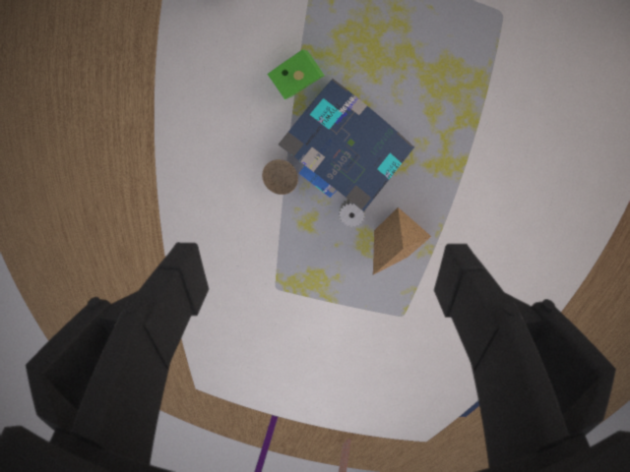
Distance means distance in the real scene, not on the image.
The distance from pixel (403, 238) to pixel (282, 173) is 0.214 m.
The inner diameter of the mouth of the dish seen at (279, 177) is 0.057 m.
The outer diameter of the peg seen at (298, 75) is 0.012 m.
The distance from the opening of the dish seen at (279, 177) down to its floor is 0.016 m.
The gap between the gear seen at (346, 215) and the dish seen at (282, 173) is 0.076 m.
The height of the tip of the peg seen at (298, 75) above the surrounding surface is 0.006 m.
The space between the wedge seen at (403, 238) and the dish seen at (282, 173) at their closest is 0.148 m.
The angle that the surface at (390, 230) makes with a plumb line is 0 degrees.
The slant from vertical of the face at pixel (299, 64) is 90 degrees.
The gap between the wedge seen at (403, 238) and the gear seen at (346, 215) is 0.030 m.
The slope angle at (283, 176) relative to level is 0 degrees.
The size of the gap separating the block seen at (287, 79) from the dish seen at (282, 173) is 0.093 m.
